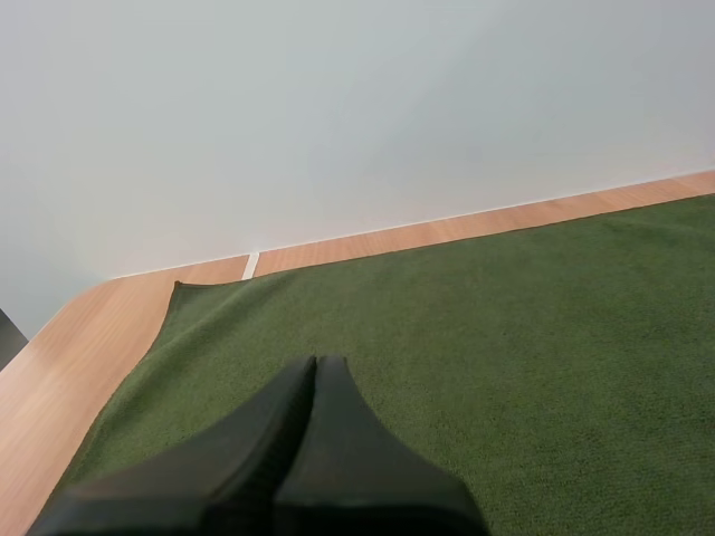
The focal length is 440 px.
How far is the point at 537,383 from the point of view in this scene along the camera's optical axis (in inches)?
10.59

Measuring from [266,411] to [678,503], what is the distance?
21.7cm

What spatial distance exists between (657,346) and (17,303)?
67.2cm

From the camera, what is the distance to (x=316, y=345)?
0.340m

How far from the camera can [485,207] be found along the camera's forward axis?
0.483 metres

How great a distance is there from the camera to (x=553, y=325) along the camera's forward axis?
30.9cm

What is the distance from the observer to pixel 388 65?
0.401 m

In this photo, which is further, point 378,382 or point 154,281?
point 154,281

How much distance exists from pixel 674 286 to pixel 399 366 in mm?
213

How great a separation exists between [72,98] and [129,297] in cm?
20.5

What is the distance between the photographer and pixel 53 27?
377 millimetres

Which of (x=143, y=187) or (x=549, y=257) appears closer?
(x=549, y=257)

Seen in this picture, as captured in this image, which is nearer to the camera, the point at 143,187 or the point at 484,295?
the point at 484,295

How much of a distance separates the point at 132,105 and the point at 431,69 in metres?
0.288

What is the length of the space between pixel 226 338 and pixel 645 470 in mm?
302

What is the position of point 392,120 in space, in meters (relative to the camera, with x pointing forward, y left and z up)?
(0.430, -0.028, 0.144)

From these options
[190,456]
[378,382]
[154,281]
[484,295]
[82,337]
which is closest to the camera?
[190,456]

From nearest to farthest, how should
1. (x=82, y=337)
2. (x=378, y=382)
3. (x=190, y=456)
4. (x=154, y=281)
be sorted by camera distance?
(x=190, y=456), (x=378, y=382), (x=82, y=337), (x=154, y=281)

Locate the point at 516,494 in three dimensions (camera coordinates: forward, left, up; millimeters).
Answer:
(216, -76, -115)

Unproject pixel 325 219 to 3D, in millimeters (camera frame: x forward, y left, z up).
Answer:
(486, 44, 52)

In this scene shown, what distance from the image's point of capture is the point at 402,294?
1.232ft

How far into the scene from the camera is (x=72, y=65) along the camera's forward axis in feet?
1.291

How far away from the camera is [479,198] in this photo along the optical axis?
477mm
